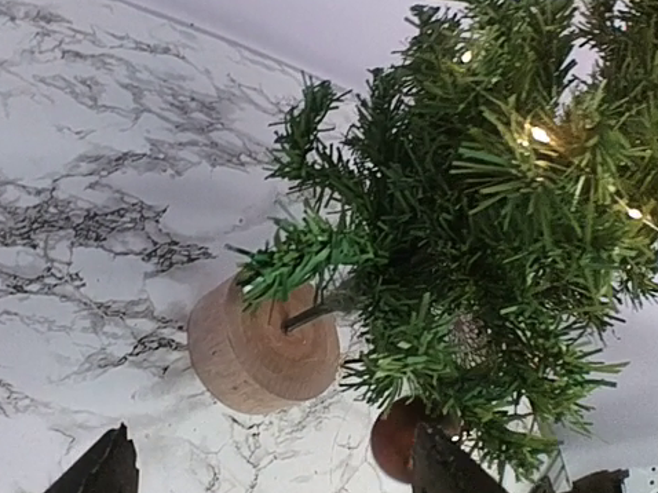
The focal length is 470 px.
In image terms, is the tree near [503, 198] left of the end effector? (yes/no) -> No.
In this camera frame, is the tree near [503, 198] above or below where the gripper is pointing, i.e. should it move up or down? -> Up.
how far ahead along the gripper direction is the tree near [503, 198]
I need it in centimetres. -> 9.1 cm.
